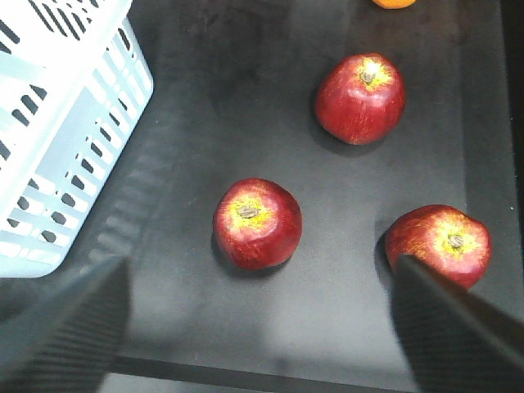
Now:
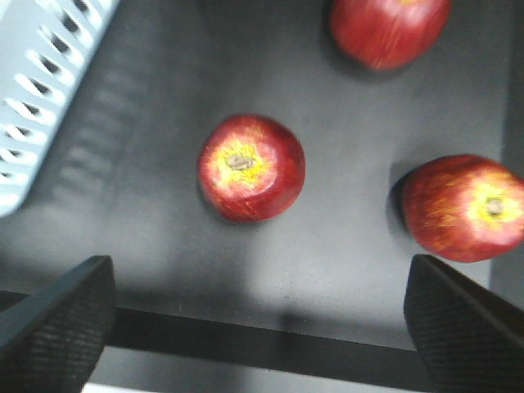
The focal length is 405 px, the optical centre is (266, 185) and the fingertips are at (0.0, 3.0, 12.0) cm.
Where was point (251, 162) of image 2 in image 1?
[257, 211]
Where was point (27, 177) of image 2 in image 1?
[68, 238]
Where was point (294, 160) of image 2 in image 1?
[292, 212]
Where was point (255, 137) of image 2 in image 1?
[259, 192]
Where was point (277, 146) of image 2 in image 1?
[278, 199]
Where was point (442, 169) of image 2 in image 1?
[412, 216]
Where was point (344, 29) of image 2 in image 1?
[325, 113]
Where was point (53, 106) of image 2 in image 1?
[96, 180]
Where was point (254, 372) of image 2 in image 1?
out of view
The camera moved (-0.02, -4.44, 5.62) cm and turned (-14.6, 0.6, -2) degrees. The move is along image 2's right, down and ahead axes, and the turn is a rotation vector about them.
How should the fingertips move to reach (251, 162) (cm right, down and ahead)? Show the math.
Same point in image 1: (257, 211)
Lens distortion: small
Corrected for the turn = (257, 211) rotated by (14.6, -0.6, 2) degrees = (253, 106)
Shift in y = 106 - 162 = -56 px
Pixels from centre = 106 - 185 = -79 px
Depth = (focal length * move down - pixels from centre * move ahead) / shift = (405 * (-4.44) - (-79) * 5.62) / (-56) = (-1798.2 - (-443.98)) / (-56) = -1354.22 / (-56) = 24.2 cm
Right of the camera = (x - centre x) * depth / focal length = (251 - 266) * 24.2 / 405 = -0.9 cm
Down from the camera = (y - centre y) * depth / focal length = (162 - 185) * 24.2 / 405 = -1.4 cm
From the fingertips = (right, down, depth) - fingertips = (-0.9, -1.4, 24.2) - (0.0, 3.0, 12.0) = (-0.9, -4.4, 12.2) cm
Between the fingers? no
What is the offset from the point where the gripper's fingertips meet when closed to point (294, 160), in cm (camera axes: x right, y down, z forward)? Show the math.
Same point in image 1: (292, 212)
Lens distortion: small
Corrected for the turn = (292, 212) rotated by (14.6, -0.6, 2) degrees = (289, 109)
Shift in y = 109 - 160 = -51 px
Pixels from centre = 109 - 185 = -76 px
Depth = (focal length * move down - pixels from centre * move ahead) / shift = (405 * (-4.44) - (-76) * 5.62) / (-51) = (-1798.2 - (-427.12)) / (-51) = -1371.08 / (-51) = 26.9 cm
Right of the camera = (x - centre x) * depth / focal length = (294 - 266) * 26.9 / 405 = 1.9 cm
Down from the camera = (y - centre y) * depth / focal length = (160 - 185) * 26.9 / 405 = -1.7 cm
From the fingertips = (right, down, depth) - fingertips = (1.9, -1.7, 26.9) - (0.0, 3.0, 12.0) = (1.9, -4.7, 14.9) cm
Between the fingers? no
